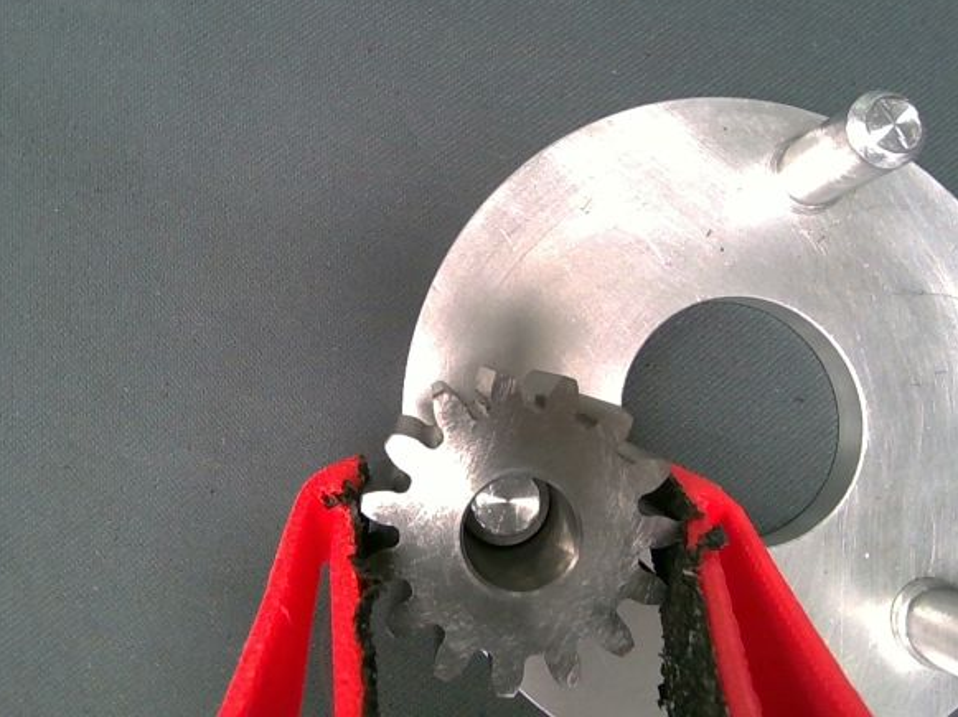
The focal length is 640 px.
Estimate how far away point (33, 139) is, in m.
0.129
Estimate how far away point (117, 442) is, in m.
0.123
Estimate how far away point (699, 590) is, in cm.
7.5
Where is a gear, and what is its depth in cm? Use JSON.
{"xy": [516, 602], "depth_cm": 7.9}
